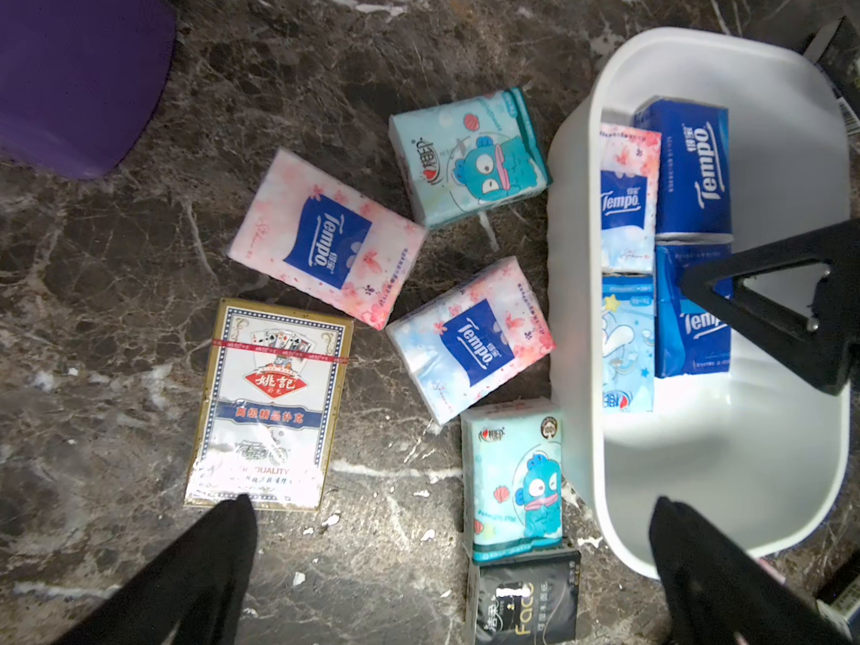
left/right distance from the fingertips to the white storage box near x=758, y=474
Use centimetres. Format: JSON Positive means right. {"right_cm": 18.3}
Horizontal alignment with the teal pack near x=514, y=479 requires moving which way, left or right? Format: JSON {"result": "right"}
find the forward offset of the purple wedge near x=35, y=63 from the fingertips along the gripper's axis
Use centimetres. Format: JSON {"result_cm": 8.3}
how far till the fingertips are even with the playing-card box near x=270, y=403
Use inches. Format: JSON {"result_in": 3.1}
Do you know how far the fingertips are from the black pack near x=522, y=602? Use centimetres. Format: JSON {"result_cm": 16.0}
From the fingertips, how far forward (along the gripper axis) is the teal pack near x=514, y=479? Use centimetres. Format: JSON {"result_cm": 7.8}
